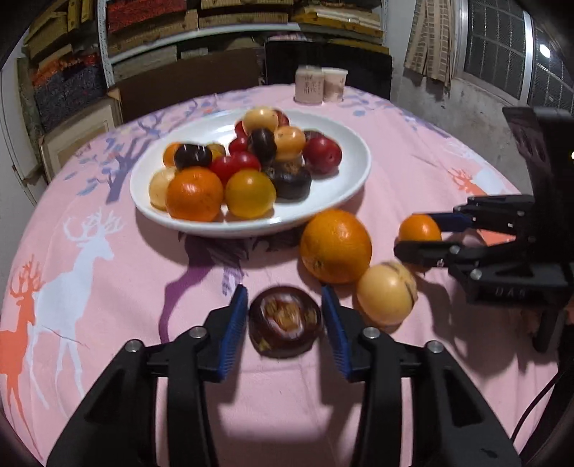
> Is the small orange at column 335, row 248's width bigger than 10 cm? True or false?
false
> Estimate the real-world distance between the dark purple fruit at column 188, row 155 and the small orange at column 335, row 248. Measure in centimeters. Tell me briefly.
Looks like 13.0 cm.
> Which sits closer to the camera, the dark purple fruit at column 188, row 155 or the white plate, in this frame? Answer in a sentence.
The dark purple fruit is nearer.
